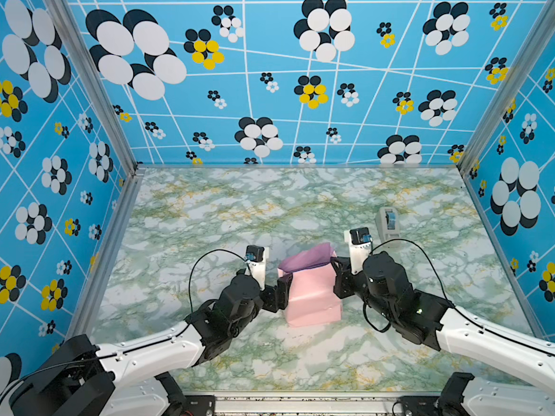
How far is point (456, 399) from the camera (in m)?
0.64
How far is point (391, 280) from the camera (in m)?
0.58
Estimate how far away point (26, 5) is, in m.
0.76
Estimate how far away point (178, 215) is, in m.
1.10
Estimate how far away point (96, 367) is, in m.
0.46
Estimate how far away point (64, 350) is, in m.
0.45
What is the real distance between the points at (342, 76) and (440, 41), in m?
0.27
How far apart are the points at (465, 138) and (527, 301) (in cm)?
54.4
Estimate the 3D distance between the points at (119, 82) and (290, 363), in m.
0.90
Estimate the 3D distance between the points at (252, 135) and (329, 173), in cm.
29.9
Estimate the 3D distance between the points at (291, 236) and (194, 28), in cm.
63.3
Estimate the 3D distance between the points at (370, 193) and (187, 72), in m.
0.68
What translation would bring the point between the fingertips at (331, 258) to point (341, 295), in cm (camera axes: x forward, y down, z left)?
-9.5, 5.9, -0.4
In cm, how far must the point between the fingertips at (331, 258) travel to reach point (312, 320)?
17.7
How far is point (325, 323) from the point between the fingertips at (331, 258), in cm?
18.4
